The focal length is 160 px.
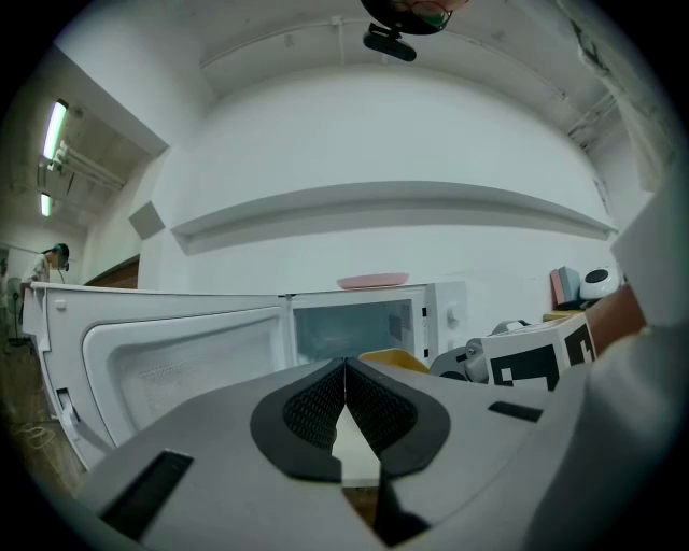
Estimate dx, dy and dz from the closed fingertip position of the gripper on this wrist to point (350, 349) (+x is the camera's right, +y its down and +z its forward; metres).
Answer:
(0.018, 0.227, 0.477)

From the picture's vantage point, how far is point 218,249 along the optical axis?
2.808 ft

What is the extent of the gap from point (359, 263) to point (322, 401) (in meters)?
0.733

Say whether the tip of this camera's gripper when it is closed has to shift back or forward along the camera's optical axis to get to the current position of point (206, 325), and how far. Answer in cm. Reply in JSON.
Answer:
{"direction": "forward", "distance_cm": 2.3}

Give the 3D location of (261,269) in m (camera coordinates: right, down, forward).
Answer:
(-0.444, -0.033, 0.820)

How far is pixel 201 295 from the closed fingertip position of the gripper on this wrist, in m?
0.157

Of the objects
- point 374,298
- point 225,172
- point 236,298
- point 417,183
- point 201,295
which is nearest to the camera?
point 201,295

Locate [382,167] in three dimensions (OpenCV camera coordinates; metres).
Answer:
(0.180, -0.501, 0.658)

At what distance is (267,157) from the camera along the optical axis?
0.716m

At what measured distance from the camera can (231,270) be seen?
2.736ft

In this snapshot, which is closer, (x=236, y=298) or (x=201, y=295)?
(x=201, y=295)

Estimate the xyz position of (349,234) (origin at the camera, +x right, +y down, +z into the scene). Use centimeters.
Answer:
(2.9, -21.1, 80.4)

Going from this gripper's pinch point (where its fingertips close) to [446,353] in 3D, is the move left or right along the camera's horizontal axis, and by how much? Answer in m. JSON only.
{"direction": "right", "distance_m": 0.109}

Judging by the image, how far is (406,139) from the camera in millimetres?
672

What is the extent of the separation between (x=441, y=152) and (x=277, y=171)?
2.810 ft

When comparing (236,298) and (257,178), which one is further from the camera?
(257,178)

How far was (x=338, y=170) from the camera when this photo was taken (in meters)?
0.671

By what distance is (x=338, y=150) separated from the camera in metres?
0.686

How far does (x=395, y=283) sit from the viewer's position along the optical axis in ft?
1.517

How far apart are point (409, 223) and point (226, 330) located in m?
0.859

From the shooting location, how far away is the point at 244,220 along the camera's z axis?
85.5 cm

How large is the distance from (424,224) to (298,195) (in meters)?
0.653

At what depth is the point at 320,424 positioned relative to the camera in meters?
0.067

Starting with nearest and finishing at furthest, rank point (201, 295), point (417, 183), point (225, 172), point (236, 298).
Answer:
point (201, 295) < point (236, 298) < point (417, 183) < point (225, 172)

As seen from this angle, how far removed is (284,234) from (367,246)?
1.455 ft

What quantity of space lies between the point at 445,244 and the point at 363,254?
0.441m
